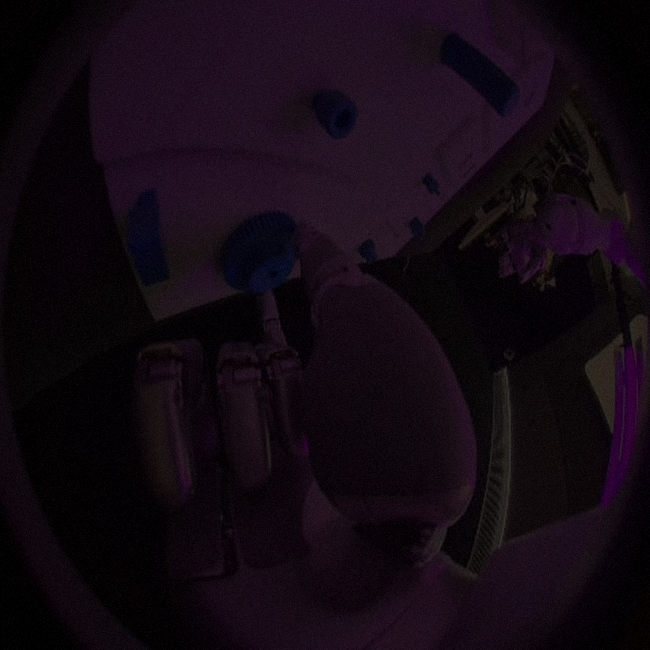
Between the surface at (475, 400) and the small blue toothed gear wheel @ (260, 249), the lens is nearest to the small blue toothed gear wheel @ (260, 249).
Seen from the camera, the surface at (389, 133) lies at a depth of 8.0cm.
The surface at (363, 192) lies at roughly 13.1cm from the camera.
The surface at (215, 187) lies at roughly 6.7cm from the camera.
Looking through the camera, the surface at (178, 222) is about 6.8cm away.
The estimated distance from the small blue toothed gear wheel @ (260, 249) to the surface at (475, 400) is 181.3cm.
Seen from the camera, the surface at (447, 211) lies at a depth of 29.4cm.
